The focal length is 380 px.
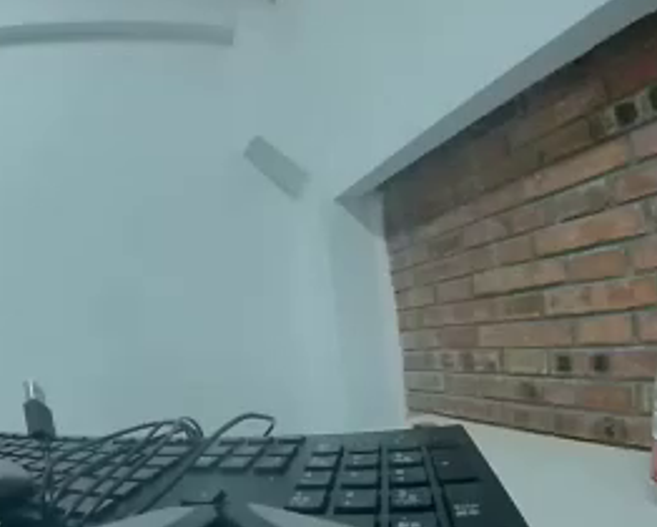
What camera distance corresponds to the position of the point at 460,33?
802mm

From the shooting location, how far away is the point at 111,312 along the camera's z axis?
3.224 feet

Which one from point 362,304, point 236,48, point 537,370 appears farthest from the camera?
point 236,48

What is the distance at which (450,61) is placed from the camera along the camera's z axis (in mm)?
835

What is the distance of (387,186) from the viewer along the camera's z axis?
1294mm

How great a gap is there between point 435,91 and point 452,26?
0.492ft

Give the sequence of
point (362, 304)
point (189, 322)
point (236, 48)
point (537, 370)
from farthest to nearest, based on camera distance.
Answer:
1. point (236, 48)
2. point (362, 304)
3. point (189, 322)
4. point (537, 370)

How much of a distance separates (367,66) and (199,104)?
0.61m

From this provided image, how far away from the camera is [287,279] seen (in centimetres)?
128.0

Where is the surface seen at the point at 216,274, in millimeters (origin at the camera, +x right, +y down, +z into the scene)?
(-350, 31, 1169)

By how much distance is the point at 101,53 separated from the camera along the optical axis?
45.77 inches

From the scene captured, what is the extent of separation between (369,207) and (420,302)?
368 mm

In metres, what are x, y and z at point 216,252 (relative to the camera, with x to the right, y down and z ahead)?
(-0.354, -0.042, 1.188)

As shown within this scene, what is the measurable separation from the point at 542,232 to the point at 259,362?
2.792 feet

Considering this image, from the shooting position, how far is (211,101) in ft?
4.35

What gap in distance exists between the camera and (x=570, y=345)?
76.6 centimetres

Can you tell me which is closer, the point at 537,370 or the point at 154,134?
the point at 537,370

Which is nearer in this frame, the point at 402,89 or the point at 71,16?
the point at 402,89

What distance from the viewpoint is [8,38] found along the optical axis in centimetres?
99.9

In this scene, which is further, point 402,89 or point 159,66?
point 159,66

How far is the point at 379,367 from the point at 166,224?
823 mm

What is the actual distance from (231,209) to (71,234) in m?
0.53

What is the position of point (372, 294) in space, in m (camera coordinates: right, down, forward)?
(0.144, 0.100, 1.262)
